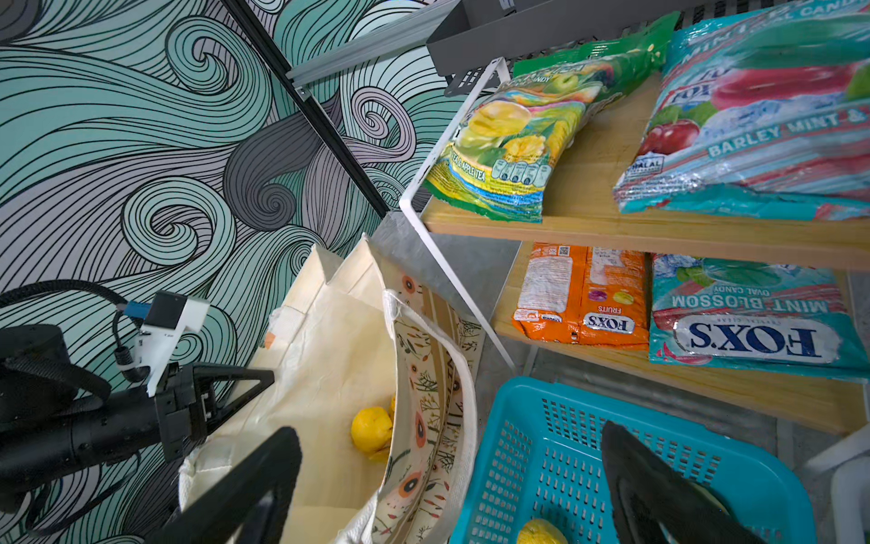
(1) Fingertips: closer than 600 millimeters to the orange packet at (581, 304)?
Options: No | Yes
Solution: Yes
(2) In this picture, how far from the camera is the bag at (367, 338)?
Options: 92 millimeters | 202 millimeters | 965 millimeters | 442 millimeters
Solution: 442 millimeters
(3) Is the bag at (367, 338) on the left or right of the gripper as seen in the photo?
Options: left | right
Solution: left
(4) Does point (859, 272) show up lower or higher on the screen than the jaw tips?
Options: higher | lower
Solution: higher
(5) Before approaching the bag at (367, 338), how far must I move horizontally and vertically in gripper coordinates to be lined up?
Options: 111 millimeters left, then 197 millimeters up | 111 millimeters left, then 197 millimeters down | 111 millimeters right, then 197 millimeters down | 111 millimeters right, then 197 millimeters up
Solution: 111 millimeters left, then 197 millimeters down
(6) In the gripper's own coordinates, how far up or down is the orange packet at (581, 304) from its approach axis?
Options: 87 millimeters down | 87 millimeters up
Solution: 87 millimeters down
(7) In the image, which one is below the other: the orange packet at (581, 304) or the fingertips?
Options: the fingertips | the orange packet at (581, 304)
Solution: the fingertips
